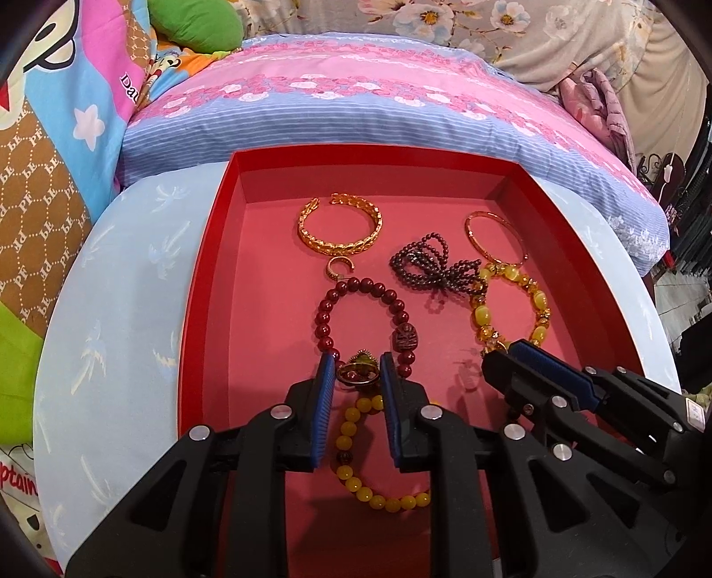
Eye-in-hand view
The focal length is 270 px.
> Between the red tray at (203,285) and the dark bead bow at (434,269), what's the distance?
13.5 centimeters.
> farther from camera: the red tray at (203,285) or the gold leaf cuff at (341,231)?
The gold leaf cuff.
> Measure how much further back the dark bead bow at (434,269) is relative to the stone at (357,374).
4.0 centimeters.
> What's the camera's distance to the small gold ear cuff at (341,267)?
17.4 centimeters.
